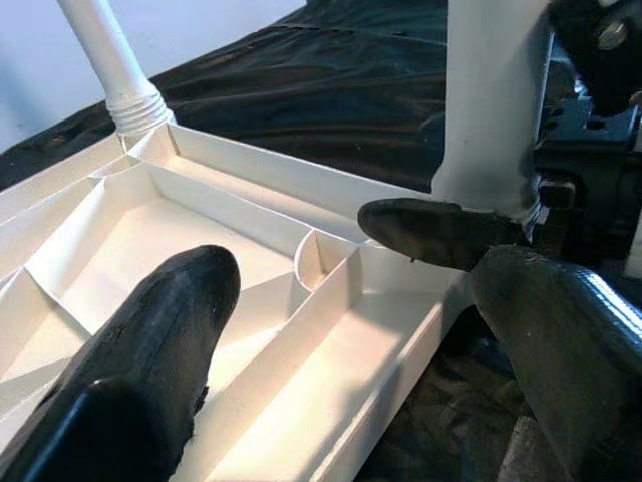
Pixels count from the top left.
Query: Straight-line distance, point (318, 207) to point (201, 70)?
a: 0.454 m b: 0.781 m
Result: a
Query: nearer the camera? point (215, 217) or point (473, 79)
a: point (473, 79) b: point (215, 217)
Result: a
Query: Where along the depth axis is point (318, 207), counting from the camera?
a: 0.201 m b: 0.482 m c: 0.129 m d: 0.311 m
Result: d
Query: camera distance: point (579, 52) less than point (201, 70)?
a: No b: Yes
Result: b
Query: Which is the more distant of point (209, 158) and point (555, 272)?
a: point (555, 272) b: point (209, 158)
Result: b
